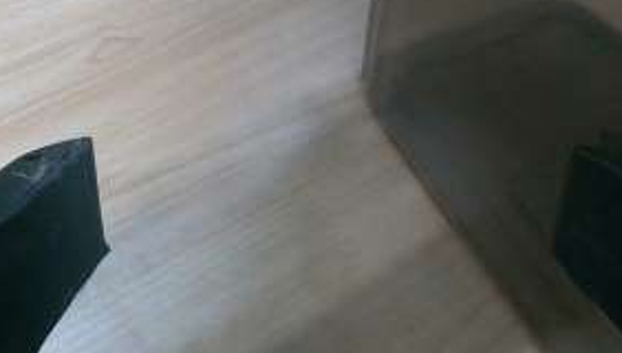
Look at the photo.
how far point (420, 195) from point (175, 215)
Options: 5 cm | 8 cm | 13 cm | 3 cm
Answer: 8 cm
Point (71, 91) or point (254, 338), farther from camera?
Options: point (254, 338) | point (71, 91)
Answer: point (71, 91)
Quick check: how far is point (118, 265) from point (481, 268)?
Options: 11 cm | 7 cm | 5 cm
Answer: 11 cm
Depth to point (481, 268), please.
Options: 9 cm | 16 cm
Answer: 16 cm
